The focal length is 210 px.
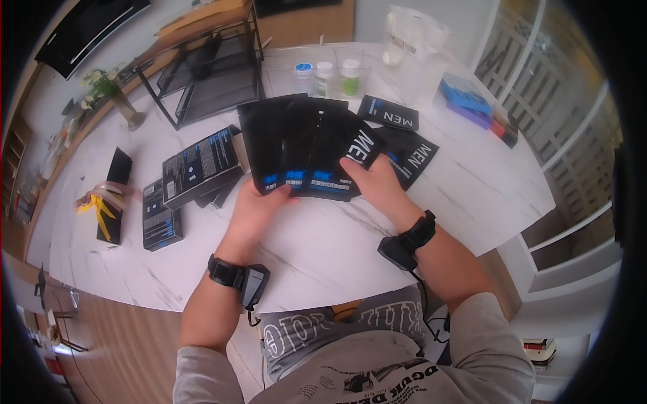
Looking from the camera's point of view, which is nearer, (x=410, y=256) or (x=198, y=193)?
(x=410, y=256)

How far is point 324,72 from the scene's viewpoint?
44.7cm

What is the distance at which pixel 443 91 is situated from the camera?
1.681 feet

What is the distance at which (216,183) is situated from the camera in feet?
1.102

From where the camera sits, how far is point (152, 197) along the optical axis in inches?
15.58

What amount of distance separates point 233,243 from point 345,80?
1.480 ft

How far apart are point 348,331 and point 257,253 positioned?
343mm

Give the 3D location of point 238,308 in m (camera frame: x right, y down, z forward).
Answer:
(-0.125, 0.191, 0.299)

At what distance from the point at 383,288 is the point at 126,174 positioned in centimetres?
78.0

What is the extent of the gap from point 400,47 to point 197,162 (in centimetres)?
55.3

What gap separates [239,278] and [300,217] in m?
0.157

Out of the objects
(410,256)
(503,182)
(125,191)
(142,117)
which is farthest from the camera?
(142,117)

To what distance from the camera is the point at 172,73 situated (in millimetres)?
460

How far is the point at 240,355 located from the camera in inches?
37.37

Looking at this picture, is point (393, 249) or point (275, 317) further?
point (275, 317)

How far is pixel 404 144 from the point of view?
44.4 cm

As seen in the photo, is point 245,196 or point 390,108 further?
point 390,108

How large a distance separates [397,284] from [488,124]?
604 mm

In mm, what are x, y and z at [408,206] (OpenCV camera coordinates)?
(148, 16, 297)

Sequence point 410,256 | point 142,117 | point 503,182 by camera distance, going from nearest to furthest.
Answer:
point 410,256 → point 503,182 → point 142,117

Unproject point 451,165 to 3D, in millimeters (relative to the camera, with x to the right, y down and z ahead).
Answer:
(338, -75, 421)

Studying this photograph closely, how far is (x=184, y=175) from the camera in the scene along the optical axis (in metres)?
0.332

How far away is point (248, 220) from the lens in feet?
0.954
